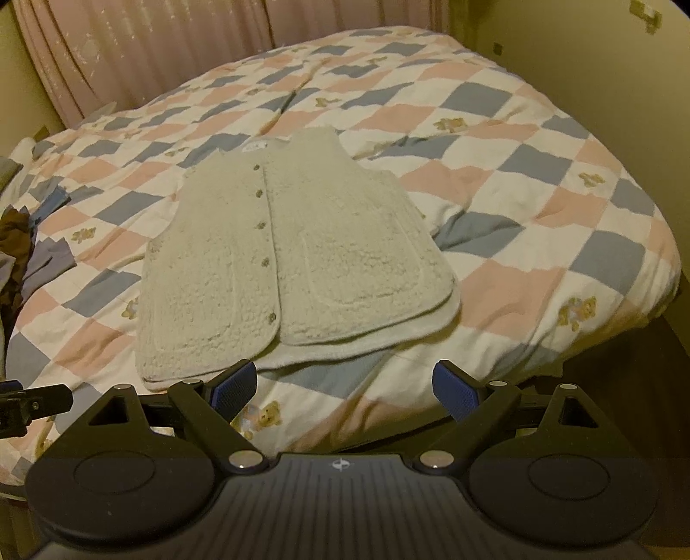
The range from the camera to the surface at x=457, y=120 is 64.6 cm.
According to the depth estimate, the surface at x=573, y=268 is 38.2 cm from the camera.
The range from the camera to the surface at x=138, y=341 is 44.3 cm.
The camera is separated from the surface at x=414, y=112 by 67.1 cm.
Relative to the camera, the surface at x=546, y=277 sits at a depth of 38.6 cm.
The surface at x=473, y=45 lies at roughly 170.6 cm from the camera.
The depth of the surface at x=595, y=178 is 51.5 cm.
